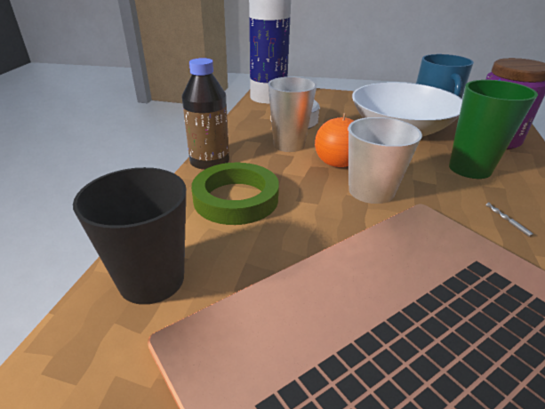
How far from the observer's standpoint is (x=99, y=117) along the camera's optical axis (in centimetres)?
260.3

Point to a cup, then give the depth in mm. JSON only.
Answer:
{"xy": [291, 111], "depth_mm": 556}

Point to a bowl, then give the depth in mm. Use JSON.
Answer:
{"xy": [409, 104], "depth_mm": 723}

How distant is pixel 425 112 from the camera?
2.315ft

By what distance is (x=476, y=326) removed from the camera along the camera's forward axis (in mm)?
320

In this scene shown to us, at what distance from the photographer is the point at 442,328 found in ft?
1.036

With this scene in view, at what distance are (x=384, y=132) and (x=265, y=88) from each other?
0.332 m

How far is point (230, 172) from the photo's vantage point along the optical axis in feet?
1.672

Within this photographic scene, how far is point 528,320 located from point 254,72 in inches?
23.97

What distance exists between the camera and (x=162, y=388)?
27.7 cm

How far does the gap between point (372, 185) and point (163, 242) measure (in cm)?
27.2

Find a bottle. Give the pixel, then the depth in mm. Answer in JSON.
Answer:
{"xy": [205, 116], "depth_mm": 507}

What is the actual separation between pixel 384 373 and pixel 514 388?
9.0cm

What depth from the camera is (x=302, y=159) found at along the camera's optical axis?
0.582 meters

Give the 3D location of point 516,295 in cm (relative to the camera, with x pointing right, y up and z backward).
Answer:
(21.7, -8.2, -34.8)

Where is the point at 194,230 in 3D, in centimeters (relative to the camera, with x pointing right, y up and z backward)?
(-9.1, -3.0, -43.4)

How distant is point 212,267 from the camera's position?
38.6cm
